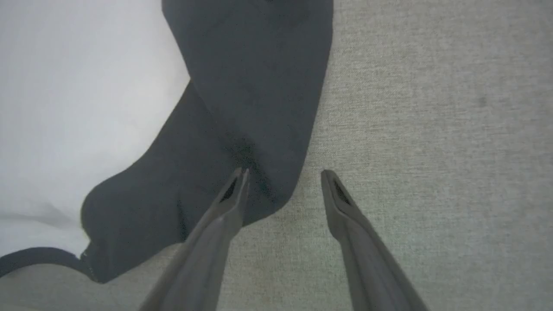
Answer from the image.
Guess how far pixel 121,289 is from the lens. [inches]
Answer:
6.2 inches
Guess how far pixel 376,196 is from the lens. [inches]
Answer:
5.4 inches
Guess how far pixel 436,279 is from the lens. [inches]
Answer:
5.2 inches
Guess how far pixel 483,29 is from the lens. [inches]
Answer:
5.1 inches
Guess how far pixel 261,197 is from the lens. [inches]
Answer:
5.6 inches
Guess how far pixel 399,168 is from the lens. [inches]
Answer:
5.4 inches
